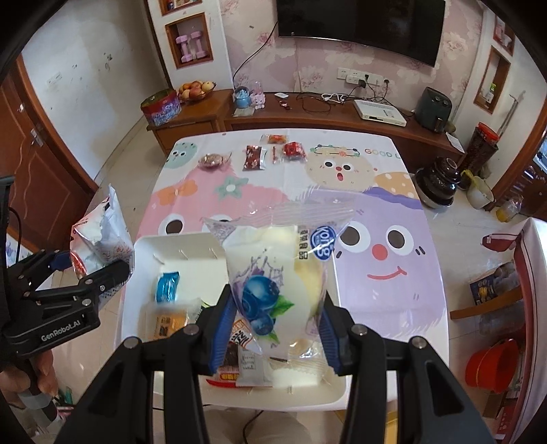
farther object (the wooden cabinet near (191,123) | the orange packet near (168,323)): wooden cabinet
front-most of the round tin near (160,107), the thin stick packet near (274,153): thin stick packet
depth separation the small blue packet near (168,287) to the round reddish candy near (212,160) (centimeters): 14.0
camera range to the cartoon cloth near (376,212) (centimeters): 40.0
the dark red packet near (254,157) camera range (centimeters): 47.4
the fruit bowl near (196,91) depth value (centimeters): 100.6
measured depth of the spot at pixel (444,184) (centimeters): 99.5
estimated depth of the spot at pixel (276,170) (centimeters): 46.9
